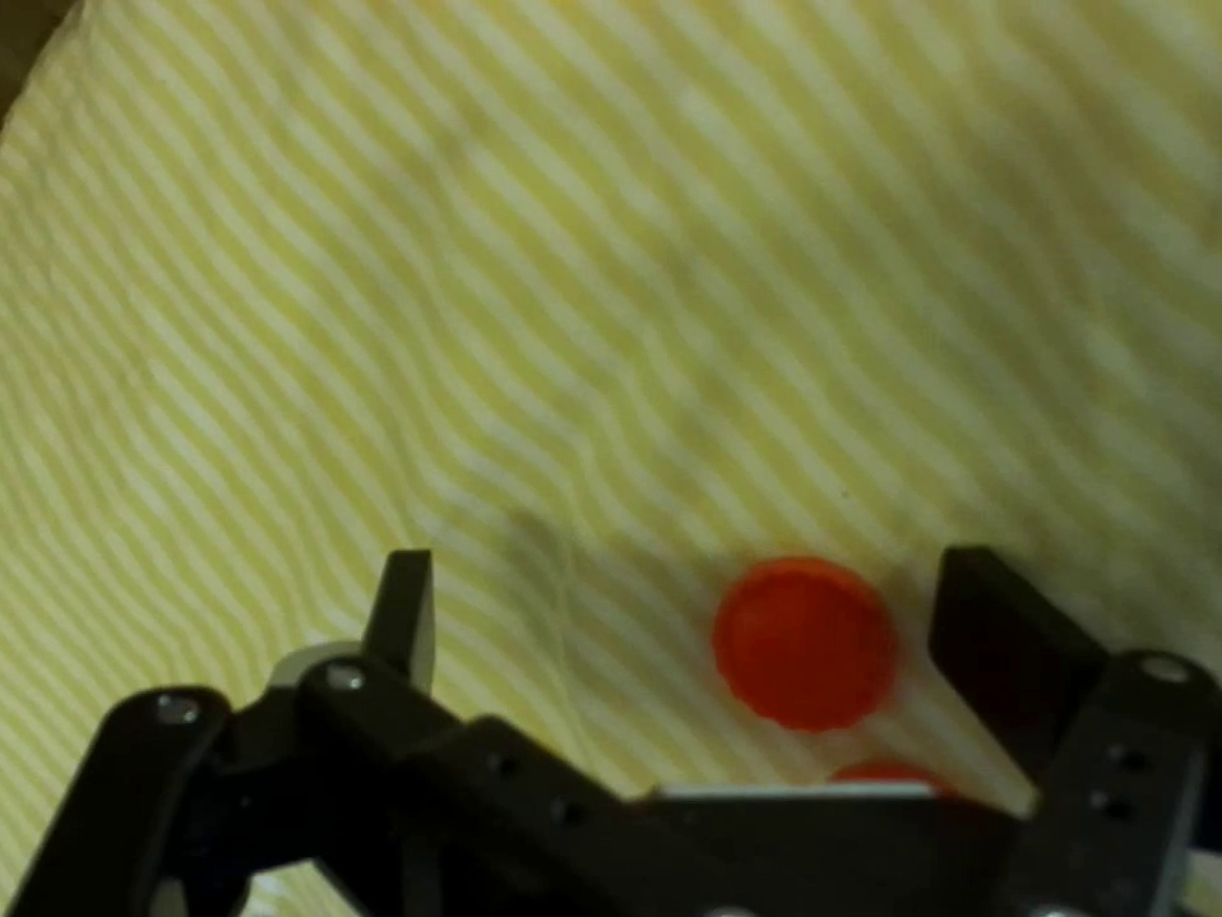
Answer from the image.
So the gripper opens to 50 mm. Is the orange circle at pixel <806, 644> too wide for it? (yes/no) No.
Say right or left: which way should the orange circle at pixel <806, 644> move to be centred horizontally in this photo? Left.
